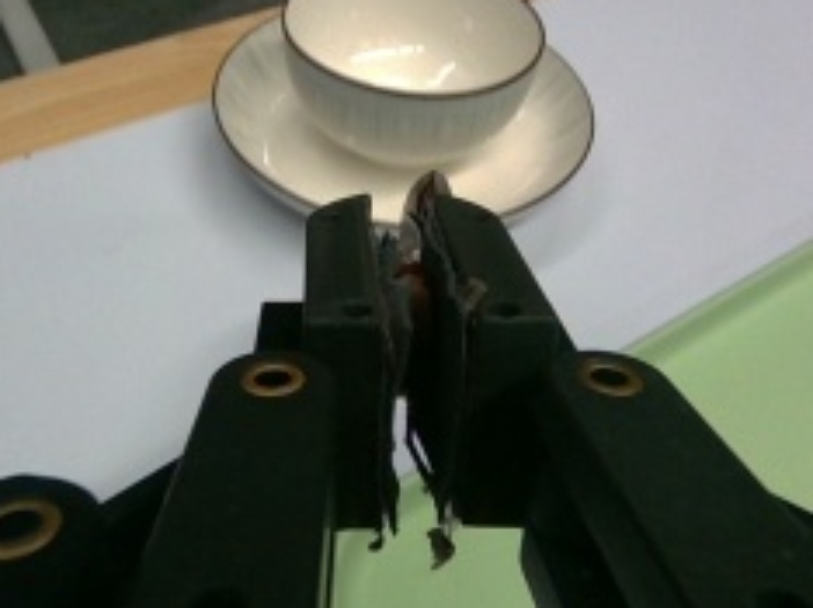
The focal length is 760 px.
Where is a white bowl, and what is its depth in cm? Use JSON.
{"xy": [415, 39], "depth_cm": 37.5}
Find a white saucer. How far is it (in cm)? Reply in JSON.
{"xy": [522, 165], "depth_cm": 35.8}
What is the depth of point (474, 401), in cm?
8.1
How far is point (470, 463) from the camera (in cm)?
8.3
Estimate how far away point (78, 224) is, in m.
0.339
